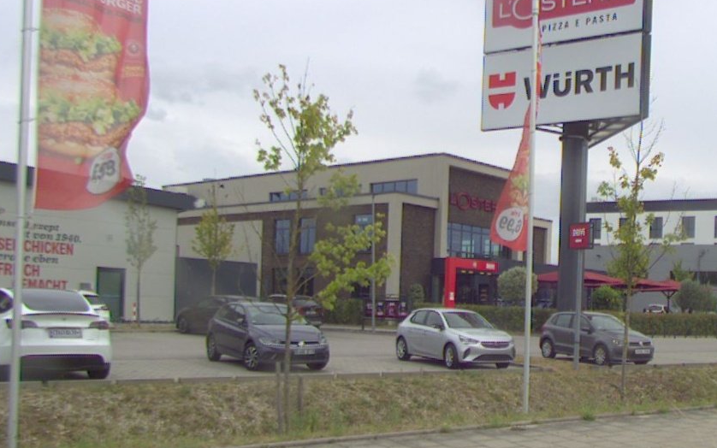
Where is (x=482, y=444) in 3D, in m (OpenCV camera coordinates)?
(1.21, 2.07, 8.11)

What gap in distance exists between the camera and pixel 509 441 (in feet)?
27.0

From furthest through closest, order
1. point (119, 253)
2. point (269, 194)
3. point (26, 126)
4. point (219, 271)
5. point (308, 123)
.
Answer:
1. point (269, 194)
2. point (219, 271)
3. point (119, 253)
4. point (308, 123)
5. point (26, 126)

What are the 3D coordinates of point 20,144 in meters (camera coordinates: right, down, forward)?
(-3.64, -0.80, 10.23)

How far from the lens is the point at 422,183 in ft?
163

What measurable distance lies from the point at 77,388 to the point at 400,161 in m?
37.6

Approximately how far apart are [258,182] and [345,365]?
41.9 metres

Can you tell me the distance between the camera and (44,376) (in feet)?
54.1

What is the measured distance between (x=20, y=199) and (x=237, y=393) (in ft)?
21.7

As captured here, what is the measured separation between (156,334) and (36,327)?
15.6 meters

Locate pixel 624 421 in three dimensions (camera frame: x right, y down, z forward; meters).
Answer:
(3.11, 2.22, 9.50)

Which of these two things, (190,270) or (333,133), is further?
(190,270)

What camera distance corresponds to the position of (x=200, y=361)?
2044cm

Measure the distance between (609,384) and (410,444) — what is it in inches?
521

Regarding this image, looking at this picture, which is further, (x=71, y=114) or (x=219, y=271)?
(x=219, y=271)

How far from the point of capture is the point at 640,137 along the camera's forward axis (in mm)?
16446

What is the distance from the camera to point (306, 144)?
13251mm

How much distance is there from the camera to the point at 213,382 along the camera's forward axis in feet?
52.9

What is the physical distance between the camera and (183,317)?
109ft

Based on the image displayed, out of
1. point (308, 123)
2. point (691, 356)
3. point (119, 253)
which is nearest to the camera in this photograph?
point (308, 123)

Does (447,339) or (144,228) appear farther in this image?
(144,228)

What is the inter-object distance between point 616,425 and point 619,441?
107 centimetres

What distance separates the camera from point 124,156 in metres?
11.3
